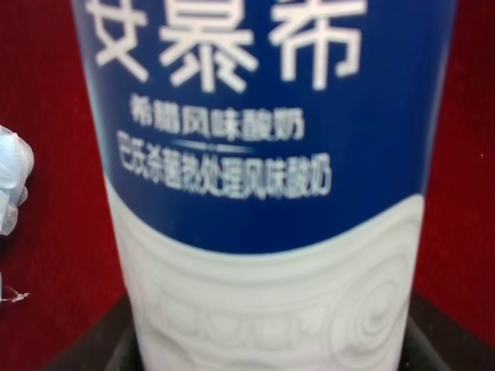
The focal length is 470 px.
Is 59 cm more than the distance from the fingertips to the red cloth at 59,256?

Yes

